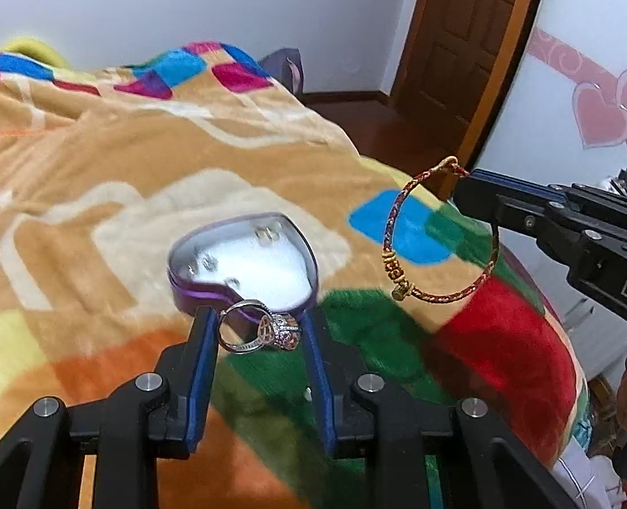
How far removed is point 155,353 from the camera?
7.46 inches

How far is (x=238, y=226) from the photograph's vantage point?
261mm

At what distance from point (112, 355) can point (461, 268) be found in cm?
28.6

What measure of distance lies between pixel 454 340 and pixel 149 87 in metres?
0.729

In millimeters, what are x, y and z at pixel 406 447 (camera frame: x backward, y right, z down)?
(-63, 21, 40)

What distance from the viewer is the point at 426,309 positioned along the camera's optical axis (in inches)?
10.06

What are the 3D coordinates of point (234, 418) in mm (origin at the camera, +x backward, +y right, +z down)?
(-173, -40, 91)

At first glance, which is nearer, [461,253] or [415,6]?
[461,253]

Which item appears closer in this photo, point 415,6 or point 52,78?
point 52,78

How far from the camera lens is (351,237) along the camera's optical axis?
0.309 meters

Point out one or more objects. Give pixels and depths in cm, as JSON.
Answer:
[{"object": "purple heart-shaped tin", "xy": [204, 294], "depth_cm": 20.9}, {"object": "brown door", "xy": [475, 7], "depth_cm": 138.3}, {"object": "patchwork fleece blanket", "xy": [63, 205], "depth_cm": 24.9}]

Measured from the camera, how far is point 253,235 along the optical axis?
0.264 meters

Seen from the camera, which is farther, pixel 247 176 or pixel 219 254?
pixel 247 176

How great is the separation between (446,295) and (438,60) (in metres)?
1.981

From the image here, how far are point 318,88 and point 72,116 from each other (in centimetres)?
171.1

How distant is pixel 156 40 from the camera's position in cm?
114.8

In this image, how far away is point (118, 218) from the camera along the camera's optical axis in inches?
10.38

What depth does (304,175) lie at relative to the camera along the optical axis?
1.191 feet
